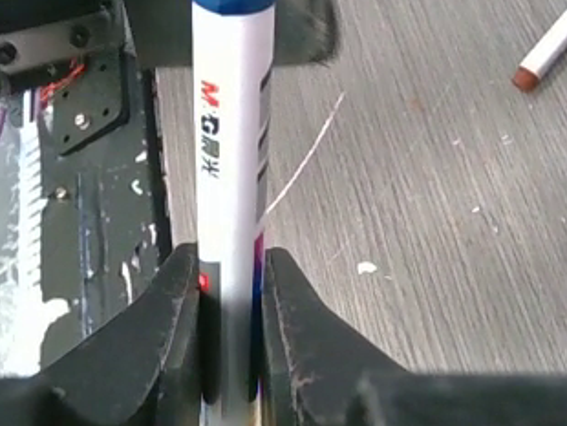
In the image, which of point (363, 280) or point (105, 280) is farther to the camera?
point (105, 280)

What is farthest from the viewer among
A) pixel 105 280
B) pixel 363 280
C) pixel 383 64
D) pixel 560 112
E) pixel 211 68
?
pixel 105 280

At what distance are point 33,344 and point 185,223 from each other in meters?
0.14

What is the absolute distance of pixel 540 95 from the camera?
1.035 ft

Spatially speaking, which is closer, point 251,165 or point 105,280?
point 251,165

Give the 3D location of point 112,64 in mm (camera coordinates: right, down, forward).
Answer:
(-120, -104, 494)

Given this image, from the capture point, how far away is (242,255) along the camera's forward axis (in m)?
0.10

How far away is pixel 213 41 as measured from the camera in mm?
82

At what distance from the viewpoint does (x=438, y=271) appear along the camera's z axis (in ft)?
1.05

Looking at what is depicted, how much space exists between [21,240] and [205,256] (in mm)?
437

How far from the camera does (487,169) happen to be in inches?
12.59

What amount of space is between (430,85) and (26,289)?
0.30 m

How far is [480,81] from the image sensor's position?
1.099 ft

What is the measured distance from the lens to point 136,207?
17.57 inches

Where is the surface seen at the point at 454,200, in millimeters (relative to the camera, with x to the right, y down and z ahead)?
(76, -6, 325)

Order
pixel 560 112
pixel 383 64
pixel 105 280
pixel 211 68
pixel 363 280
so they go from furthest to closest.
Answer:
pixel 105 280, pixel 383 64, pixel 363 280, pixel 560 112, pixel 211 68

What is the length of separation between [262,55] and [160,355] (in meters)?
0.04

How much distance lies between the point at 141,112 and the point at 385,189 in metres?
0.20

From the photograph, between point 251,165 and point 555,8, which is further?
point 555,8

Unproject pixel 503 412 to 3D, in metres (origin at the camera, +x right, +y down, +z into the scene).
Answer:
(0.010, 0.009, 0.034)

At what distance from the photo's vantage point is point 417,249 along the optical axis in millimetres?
328

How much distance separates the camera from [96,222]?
464 millimetres

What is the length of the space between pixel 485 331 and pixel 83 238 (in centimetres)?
27.2
